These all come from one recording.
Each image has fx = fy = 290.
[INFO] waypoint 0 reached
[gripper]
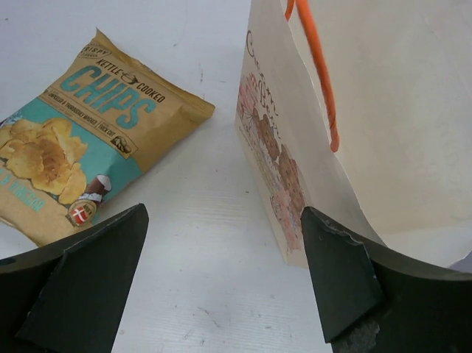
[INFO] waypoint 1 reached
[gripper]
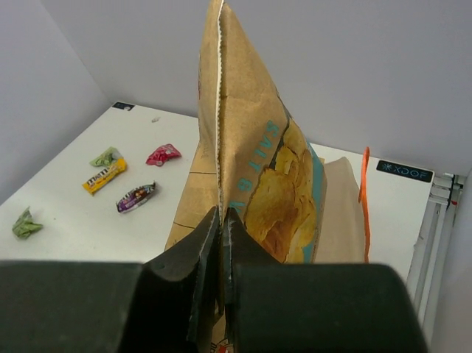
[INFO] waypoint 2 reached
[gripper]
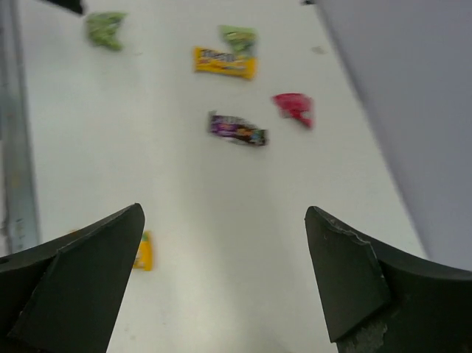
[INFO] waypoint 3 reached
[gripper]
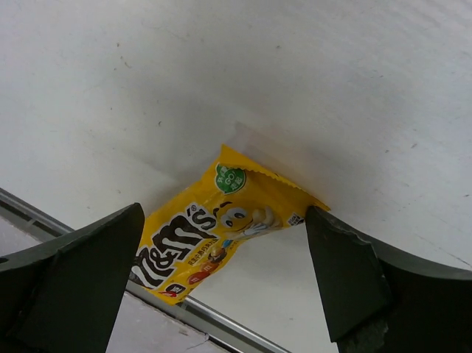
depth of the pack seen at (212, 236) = 154 mm
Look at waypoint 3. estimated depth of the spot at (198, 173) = 163 mm
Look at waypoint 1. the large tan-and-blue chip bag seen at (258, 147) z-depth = 143 mm
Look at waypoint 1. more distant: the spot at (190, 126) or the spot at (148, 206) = the spot at (190, 126)
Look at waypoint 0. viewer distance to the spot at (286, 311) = 365 mm
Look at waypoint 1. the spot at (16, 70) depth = 884 mm
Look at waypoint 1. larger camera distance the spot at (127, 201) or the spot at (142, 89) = the spot at (142, 89)
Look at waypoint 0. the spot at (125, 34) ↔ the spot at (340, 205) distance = 445 mm
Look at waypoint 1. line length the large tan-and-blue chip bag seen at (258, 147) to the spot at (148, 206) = 664 mm
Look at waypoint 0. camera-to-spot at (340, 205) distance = 154 mm
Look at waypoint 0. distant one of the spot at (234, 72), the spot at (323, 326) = the spot at (234, 72)
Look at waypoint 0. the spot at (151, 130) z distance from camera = 340 mm
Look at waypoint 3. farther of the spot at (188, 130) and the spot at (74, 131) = the spot at (74, 131)
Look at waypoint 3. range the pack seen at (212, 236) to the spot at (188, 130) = 58 mm
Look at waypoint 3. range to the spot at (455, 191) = 126 mm
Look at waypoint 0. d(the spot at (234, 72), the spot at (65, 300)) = 414 mm
